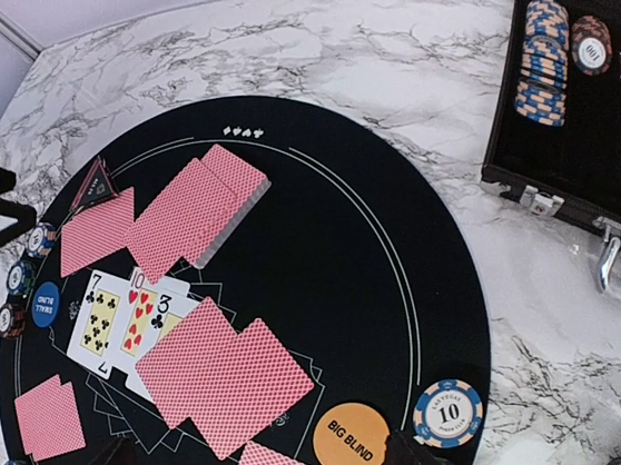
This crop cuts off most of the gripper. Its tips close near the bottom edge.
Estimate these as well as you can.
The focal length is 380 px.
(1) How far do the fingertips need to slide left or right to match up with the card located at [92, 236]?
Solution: Left: 16.5cm.
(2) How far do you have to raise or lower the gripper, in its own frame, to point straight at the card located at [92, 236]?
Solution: Down: 4.5cm.
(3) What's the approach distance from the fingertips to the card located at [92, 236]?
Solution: 27.6cm.
